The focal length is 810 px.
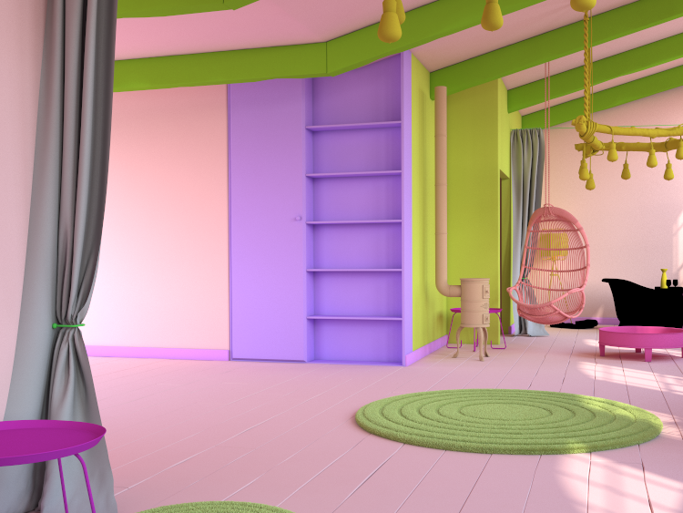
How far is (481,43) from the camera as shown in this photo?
27.2ft

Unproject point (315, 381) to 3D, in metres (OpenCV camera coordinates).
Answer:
(-0.22, 1.06, 6.83)

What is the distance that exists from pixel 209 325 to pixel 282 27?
3198 mm

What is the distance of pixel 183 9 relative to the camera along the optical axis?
17.4 feet

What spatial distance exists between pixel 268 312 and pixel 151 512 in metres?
4.92

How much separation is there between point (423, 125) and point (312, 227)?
63.4 inches

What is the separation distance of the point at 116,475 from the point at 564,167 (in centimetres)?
1005

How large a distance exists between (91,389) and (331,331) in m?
4.86

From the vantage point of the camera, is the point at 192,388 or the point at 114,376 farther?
the point at 114,376

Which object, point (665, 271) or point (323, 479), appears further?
point (665, 271)

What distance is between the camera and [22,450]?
2.59 m

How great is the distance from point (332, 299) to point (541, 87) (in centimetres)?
440

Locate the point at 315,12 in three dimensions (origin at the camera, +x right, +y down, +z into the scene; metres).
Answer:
(-0.20, -1.92, 6.40)

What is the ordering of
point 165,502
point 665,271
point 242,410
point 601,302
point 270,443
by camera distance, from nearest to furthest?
point 165,502, point 270,443, point 242,410, point 665,271, point 601,302

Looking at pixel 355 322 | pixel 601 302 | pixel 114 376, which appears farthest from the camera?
pixel 601 302

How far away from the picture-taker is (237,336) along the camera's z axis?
8.22m

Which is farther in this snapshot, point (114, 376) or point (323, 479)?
point (114, 376)

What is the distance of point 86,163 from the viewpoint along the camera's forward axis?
343cm

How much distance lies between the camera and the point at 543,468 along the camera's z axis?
12.8ft

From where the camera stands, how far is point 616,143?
28.7 ft

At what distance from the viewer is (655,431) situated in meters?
4.58

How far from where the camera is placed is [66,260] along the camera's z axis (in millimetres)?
3524

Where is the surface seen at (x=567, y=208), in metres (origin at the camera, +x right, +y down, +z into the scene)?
(3.51, -0.75, 12.49)
